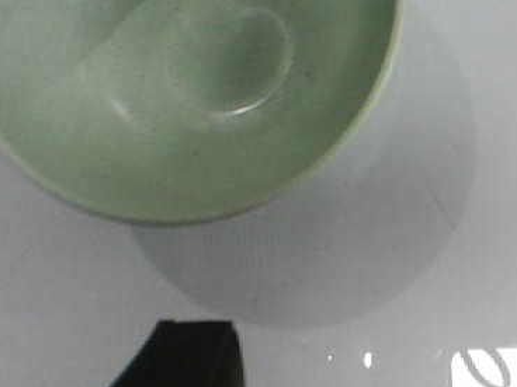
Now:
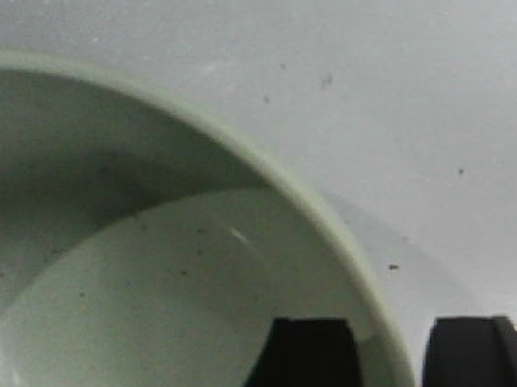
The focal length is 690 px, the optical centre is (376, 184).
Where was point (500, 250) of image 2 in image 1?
out of view
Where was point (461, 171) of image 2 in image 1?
out of view
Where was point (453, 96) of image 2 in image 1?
out of view
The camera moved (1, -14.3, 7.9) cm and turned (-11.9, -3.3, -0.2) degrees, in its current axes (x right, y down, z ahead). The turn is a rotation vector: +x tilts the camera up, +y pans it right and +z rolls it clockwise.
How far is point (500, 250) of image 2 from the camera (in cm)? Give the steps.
Same point in image 1: out of view, so can't triangulate
Estimated depth ~ 16.5 cm
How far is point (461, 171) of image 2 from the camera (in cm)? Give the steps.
Same point in image 1: out of view, so can't triangulate
Estimated depth ~ 16.3 cm
